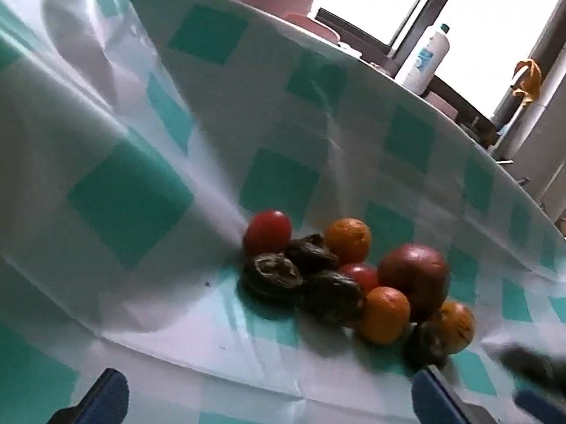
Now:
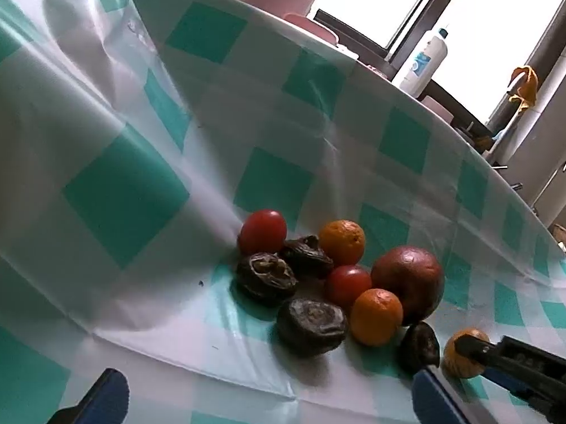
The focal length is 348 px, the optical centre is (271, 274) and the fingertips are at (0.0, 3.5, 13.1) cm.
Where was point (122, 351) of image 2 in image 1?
[129, 352]
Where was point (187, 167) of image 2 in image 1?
[191, 169]
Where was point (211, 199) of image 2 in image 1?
[216, 201]
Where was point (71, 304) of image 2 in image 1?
[79, 307]
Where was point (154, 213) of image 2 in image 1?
[159, 215]
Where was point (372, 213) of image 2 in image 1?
[378, 211]
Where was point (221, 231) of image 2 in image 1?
[226, 232]
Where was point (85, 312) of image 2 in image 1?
[93, 315]
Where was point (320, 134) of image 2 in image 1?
[324, 133]
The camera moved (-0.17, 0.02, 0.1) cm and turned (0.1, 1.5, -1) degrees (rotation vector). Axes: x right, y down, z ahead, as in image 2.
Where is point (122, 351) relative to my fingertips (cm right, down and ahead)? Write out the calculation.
Same point in image 1: (129, 352)
Lens distortion: too large to triangulate
Depth ≈ 14.8 cm
Right of the camera ≈ -6.9 cm
Down from the camera ≈ 3.6 cm
Offset = (right, down, depth) − fingertips = (-6.9, 3.6, 14.8) − (0.0, 3.5, 13.1) = (-6.9, 0.1, 1.7) cm
If I closed now, would that point be between the fingertips? no
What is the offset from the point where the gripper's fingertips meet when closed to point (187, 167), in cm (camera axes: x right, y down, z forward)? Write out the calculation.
Same point in image 1: (191, 169)
Lens distortion: small
Corrected for the turn = (191, 169) rotated by (-0.1, -1.5, 1) degrees = (183, 168)
Shift in x = 183 − 187 = -4 px, too small to triangulate
Depth ≈ 21.3 cm
Right of the camera ≈ -5.4 cm
Down from the camera ≈ -6.9 cm
Offset = (right, down, depth) − fingertips = (-5.4, -6.9, 21.3) − (0.0, 3.5, 13.1) = (-5.4, -10.4, 8.2) cm
If I closed now, would that point be between the fingertips? no
